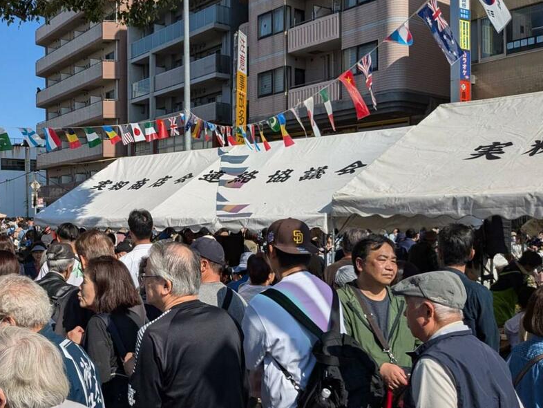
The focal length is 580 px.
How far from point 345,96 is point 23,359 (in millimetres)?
18095

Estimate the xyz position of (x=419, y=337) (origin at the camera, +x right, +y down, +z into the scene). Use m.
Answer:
(0.66, 0.59, 2.57)

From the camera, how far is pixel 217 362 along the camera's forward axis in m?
2.64

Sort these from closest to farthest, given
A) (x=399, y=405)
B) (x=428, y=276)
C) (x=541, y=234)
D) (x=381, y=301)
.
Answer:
(x=428, y=276) < (x=399, y=405) < (x=381, y=301) < (x=541, y=234)

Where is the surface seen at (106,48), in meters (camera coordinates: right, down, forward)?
(-10.07, -9.48, 34.73)

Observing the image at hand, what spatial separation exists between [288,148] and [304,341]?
318 inches

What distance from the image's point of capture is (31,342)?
1976mm

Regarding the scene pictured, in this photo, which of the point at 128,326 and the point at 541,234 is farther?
the point at 541,234

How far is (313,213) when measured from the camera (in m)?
8.13

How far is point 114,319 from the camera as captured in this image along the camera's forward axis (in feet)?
10.8

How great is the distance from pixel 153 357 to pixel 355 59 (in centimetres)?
1830

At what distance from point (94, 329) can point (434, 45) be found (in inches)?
707

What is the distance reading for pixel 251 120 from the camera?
23177 millimetres

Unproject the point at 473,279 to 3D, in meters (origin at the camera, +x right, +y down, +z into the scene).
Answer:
(1.93, 0.73, 5.58)

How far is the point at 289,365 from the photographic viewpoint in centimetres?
276

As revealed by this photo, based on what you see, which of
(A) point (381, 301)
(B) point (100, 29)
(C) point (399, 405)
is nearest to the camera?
(C) point (399, 405)

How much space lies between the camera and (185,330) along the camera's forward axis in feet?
8.44

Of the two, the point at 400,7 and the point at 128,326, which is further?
the point at 400,7

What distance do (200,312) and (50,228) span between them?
11241 millimetres

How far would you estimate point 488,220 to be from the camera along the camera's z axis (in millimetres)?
7179

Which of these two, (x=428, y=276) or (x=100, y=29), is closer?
(x=428, y=276)

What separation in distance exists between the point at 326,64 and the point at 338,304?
778 inches

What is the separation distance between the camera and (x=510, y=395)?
2.40 m
